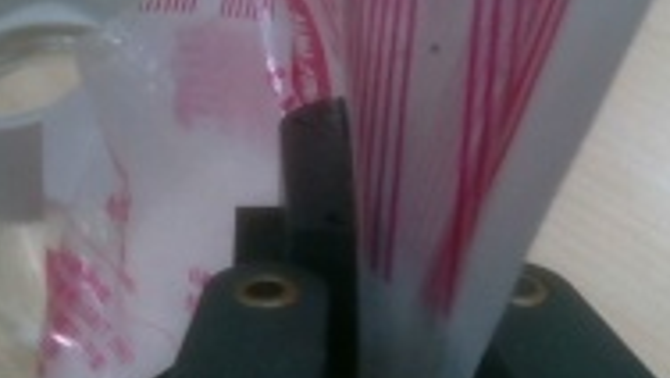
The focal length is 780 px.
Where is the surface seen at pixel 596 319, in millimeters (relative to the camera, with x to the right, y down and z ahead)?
(23, 11, 71)

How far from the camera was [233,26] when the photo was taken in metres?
0.132

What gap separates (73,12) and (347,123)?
0.176m

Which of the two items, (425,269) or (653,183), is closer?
(425,269)

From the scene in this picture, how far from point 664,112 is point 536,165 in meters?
0.340

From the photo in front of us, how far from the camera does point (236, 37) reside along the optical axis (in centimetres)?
13.1

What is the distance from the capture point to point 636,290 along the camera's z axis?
0.296 meters

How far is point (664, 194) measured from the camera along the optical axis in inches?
13.07

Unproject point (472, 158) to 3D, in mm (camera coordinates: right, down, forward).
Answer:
(11, -3, 65)

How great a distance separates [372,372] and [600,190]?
0.272m

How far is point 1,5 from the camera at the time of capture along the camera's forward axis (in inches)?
9.06

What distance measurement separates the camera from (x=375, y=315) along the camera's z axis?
7.9 centimetres

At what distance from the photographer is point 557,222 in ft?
1.034

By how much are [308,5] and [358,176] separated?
1.09 inches

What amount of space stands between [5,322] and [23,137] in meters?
0.100

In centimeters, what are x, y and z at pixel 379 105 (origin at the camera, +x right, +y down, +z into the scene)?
(0.4, -0.9, 8.0)

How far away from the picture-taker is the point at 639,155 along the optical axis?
347 mm

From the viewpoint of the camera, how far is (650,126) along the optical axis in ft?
1.186
